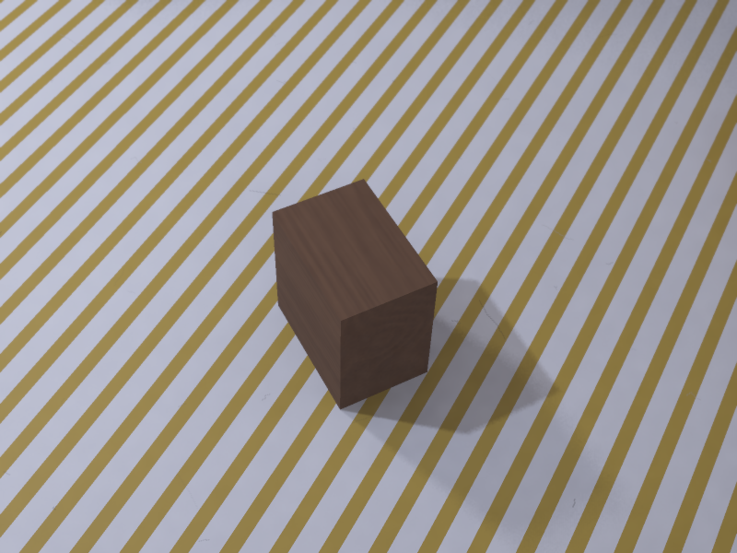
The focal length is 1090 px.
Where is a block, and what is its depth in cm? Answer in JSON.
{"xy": [354, 291], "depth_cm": 28.7}
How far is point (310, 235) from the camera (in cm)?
29.9
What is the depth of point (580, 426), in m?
0.312
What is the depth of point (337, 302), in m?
0.284
